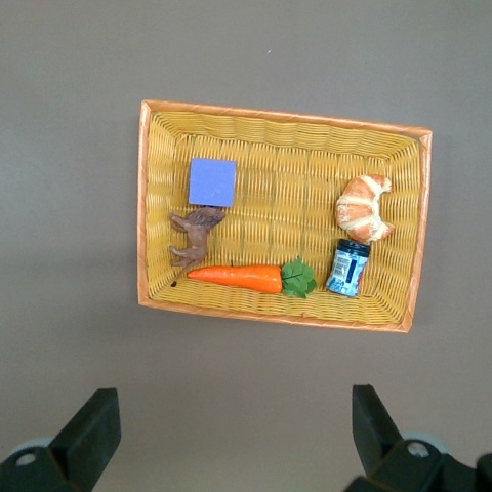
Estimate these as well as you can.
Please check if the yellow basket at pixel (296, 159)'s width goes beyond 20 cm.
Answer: yes
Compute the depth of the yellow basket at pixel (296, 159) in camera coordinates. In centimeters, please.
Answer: 59.1 cm
